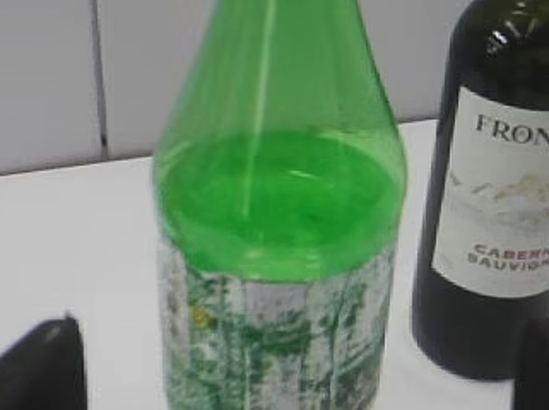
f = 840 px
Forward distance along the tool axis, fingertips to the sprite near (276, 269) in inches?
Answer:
2.6 in
